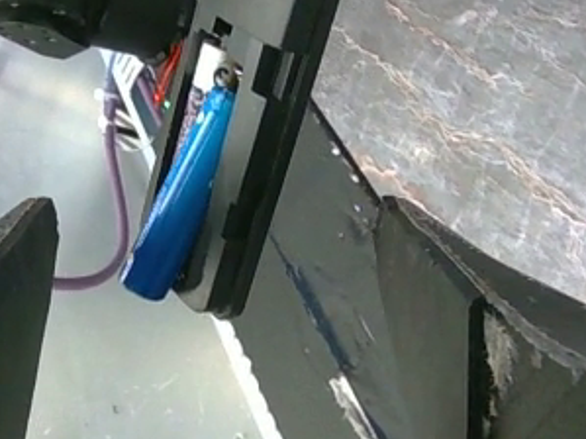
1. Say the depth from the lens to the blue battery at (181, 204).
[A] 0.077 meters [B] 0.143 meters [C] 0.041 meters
B
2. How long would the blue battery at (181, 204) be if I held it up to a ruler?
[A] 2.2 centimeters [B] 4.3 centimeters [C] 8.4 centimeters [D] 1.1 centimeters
B
